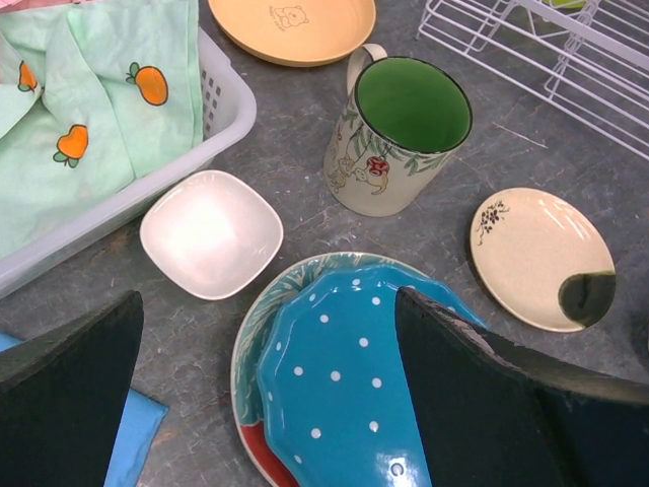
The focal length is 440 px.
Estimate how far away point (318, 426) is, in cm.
32.6
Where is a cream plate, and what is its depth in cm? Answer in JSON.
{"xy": [535, 254], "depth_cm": 44.2}
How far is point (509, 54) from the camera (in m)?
0.56
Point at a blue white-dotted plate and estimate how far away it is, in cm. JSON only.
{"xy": [352, 375], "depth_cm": 34.4}
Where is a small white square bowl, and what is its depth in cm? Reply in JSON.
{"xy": [212, 233], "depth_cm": 38.6}
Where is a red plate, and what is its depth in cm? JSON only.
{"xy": [267, 457], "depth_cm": 31.3}
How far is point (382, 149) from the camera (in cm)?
34.6
